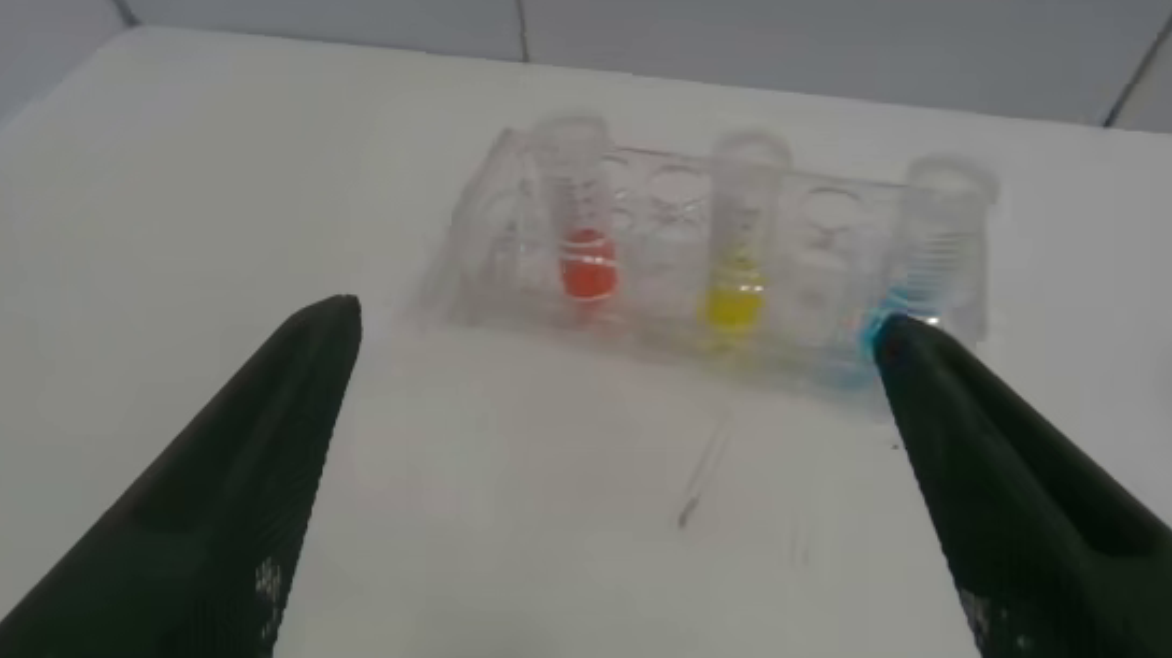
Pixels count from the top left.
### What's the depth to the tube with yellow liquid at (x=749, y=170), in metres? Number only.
0.272

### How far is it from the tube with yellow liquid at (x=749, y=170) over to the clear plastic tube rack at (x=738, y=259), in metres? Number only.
0.043

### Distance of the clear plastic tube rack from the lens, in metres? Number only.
0.303

